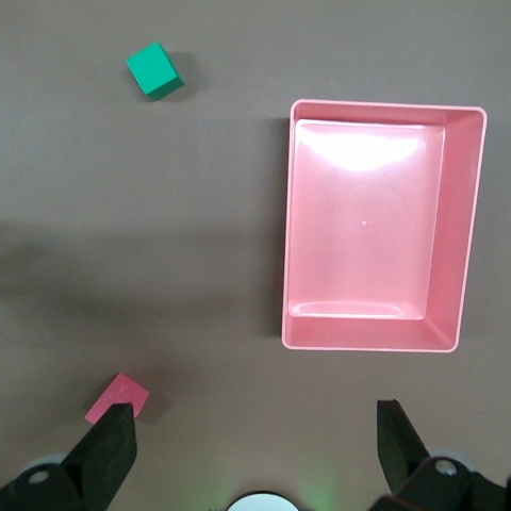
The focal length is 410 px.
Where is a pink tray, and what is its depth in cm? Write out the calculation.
Location: (383, 176)
Edge pixels: (286, 223), (470, 231)
Size in pixels = sqrt((470 - 286)^2 + (231 - 223)^2) = 184 px
True size: about 25.6 cm
Depth = focal length * true size / size in pixels = 410 * 25.6 / 184 = 57.0 cm
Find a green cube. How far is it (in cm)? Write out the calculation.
Location: (157, 75)
Edge pixels: (137, 82), (172, 61)
Size in pixels = sqrt((172 - 137)^2 + (82 - 61)^2) = 41 px
True size: about 5.3 cm
Depth = focal length * true size / size in pixels = 410 * 5.3 / 41 = 53.0 cm
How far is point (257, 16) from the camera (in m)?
0.562
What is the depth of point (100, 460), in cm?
12.1
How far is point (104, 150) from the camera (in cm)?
59.7
